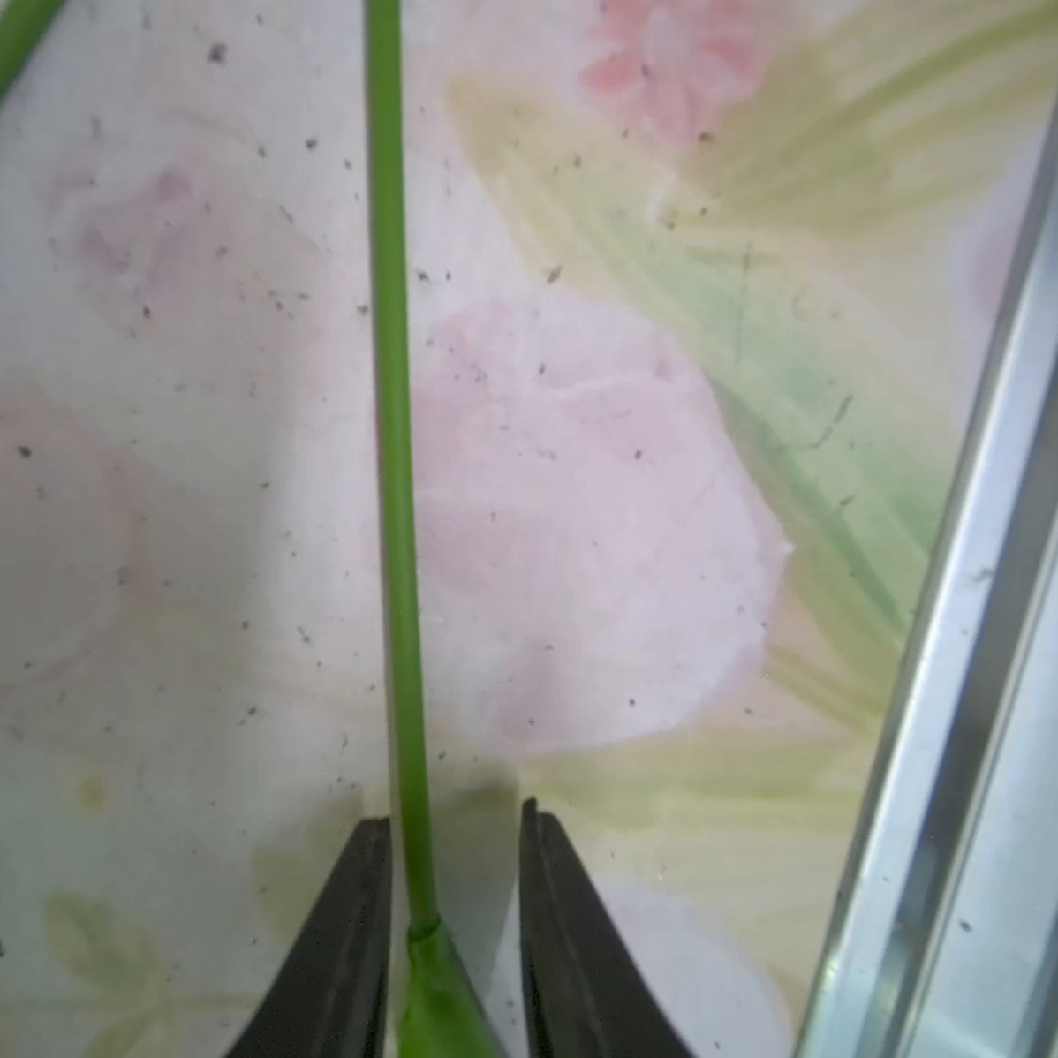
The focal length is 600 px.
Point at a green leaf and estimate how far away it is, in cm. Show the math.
Position in the image: (107, 951)
Opposite edges: (44, 914), (157, 979)
Size in pixels = sqrt((157 - 44)^2 + (979 - 914)^2) = 130 px
Actual size ≈ 2.2 cm
Depth = focal length * actual size / size in pixels = 600 * 2.2 / 130 = 10.2 cm
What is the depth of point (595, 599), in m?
0.10
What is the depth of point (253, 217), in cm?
9.3
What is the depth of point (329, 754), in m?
0.10
